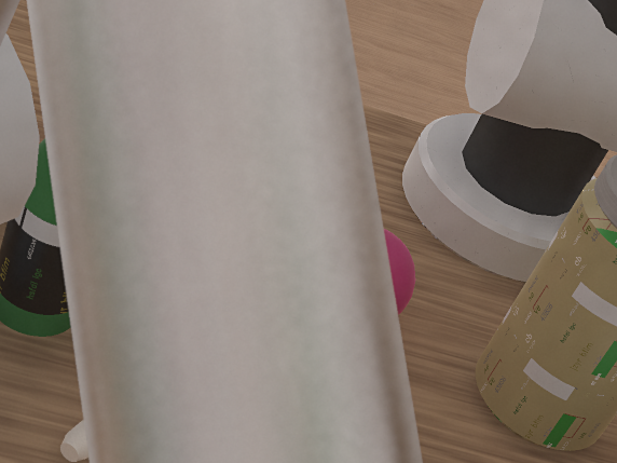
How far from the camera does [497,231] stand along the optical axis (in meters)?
0.764

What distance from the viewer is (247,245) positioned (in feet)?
0.801

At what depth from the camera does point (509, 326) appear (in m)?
0.668

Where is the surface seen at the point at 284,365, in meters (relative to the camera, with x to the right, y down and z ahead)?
(-0.005, 0.026, 0.242)

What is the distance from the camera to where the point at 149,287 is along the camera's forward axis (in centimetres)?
24.5

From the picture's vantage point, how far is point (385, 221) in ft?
2.585

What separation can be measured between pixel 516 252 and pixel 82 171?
0.541 meters

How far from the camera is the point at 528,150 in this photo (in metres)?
0.763

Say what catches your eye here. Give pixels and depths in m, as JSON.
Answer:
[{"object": "jar", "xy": [605, 300], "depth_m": 0.614}]

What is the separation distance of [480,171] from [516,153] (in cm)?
3.0

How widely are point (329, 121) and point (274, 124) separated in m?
0.014

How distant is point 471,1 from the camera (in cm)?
276.5

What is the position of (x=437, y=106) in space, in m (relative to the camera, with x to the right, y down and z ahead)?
(0.239, -0.232, 2.359)

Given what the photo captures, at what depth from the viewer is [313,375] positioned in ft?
0.799

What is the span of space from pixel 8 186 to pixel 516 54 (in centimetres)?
34.5
